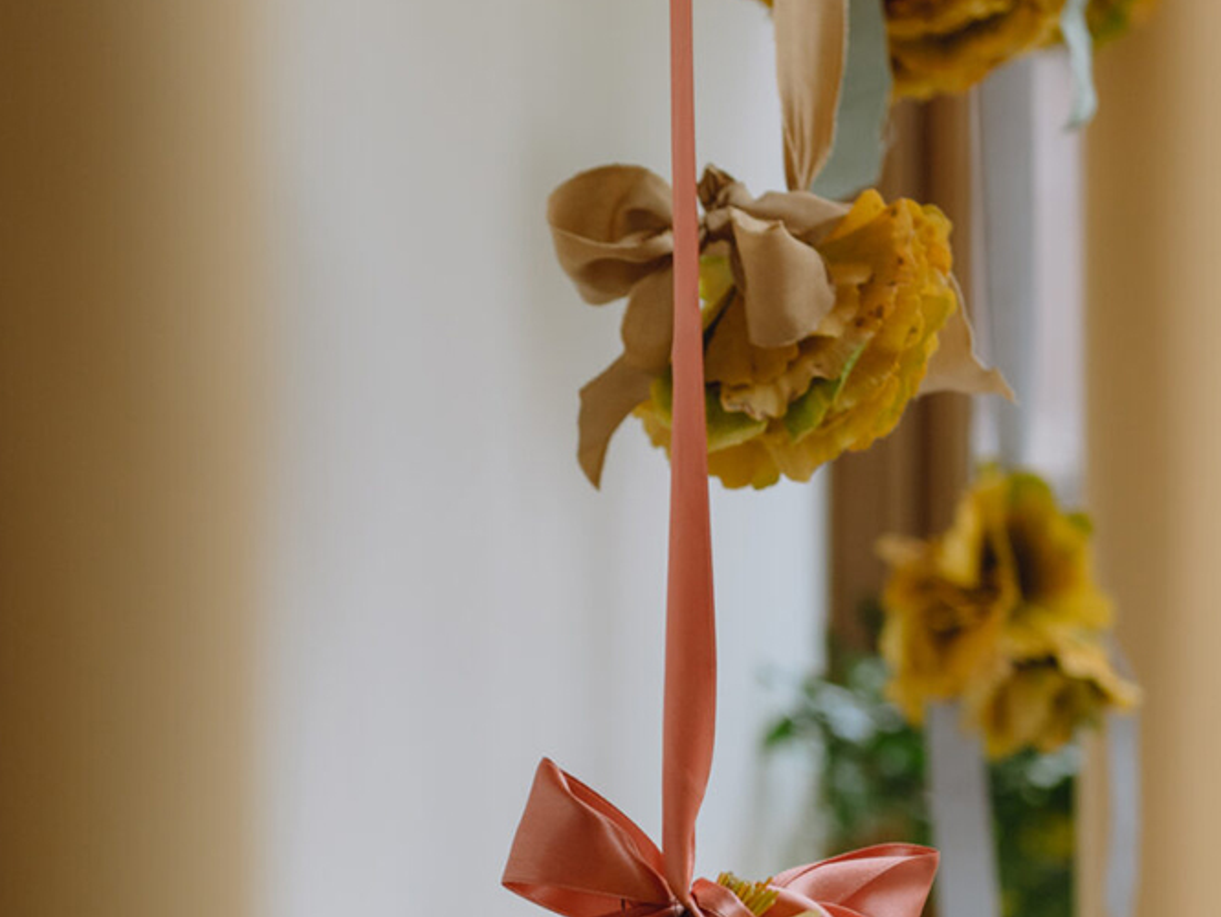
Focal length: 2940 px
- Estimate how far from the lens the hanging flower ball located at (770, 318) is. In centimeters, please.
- 73.7 cm
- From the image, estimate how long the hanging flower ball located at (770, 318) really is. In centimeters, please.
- 11.6 cm
